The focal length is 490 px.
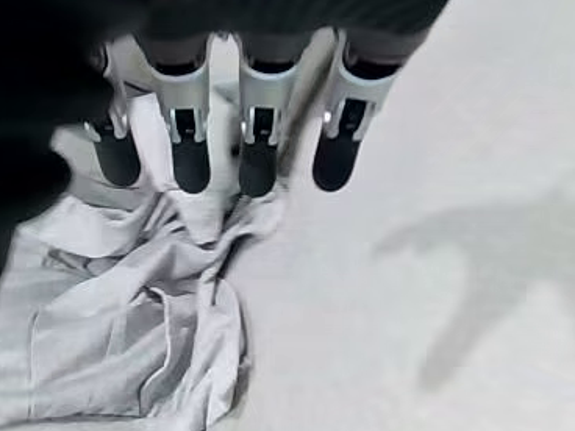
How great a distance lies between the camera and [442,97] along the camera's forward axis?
0.341 meters

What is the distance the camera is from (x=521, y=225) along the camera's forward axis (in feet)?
0.935

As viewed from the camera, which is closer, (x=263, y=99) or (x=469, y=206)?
(x=263, y=99)

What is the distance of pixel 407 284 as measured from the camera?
12.53 inches

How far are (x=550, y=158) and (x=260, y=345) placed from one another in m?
0.236

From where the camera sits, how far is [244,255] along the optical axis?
452 mm

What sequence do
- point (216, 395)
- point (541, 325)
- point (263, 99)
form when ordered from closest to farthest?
point (263, 99), point (541, 325), point (216, 395)

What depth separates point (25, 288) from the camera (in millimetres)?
467

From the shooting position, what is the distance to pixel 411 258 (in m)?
0.321

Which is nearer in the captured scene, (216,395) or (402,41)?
(402,41)

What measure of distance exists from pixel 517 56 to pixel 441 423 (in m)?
0.210

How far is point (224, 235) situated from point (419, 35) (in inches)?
14.15

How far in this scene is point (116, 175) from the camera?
6.80 inches

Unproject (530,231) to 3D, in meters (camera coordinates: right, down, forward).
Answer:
(0.123, 0.010, 0.281)

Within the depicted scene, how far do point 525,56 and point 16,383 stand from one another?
45.9cm

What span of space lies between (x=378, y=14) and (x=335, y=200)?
0.969 feet

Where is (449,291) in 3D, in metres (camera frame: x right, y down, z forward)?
(0.091, 0.044, 0.299)

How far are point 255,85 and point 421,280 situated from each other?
202 millimetres

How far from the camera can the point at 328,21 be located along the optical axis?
89 millimetres

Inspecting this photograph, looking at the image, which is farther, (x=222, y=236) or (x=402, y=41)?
(x=222, y=236)

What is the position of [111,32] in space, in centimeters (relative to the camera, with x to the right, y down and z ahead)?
(-2.2, -2.3, 6.2)

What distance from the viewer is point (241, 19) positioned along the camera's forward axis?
84 mm

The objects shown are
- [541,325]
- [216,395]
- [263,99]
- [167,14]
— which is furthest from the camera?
[216,395]
